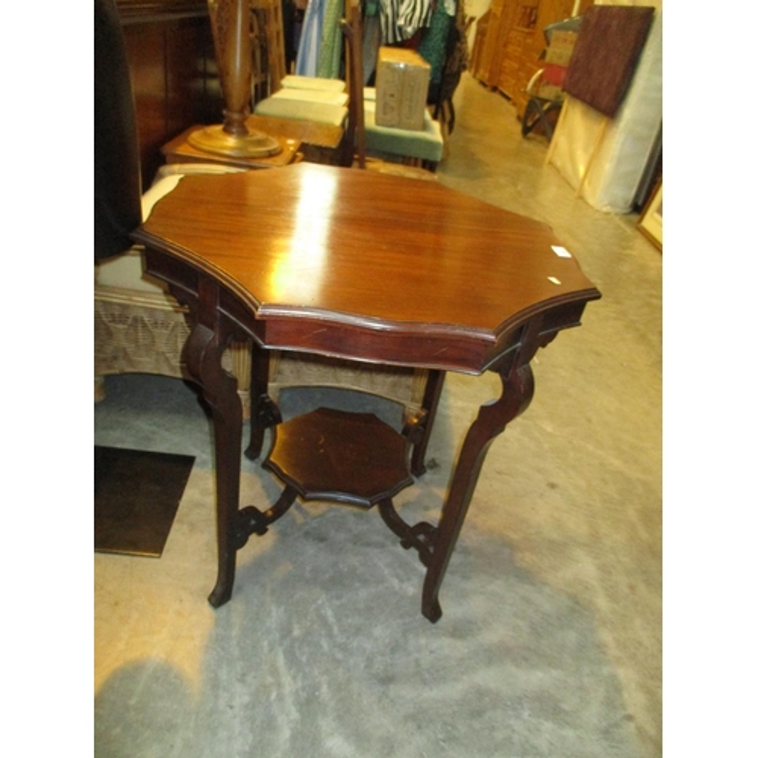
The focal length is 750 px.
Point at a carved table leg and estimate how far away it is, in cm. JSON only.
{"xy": [223, 426], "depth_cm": 132.2}
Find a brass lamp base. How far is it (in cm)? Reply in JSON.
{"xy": [234, 143], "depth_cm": 186.5}
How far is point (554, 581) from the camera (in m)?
1.700
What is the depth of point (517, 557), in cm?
173.9
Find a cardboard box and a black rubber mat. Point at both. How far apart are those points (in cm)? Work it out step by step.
Cardboard box: pixel (400, 88), depth ~ 304.1 cm
Black rubber mat: pixel (137, 499), depth ~ 169.6 cm
Difference in the image plane ~ 158.3 cm
Depth difference = 304.1 - 169.6 = 134.5 cm
Total distance = sqrt(difference in the image plane**2 + depth difference**2) = sqrt(158.3**2 + 134.5**2) = 207.7 cm
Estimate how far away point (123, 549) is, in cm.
158.5
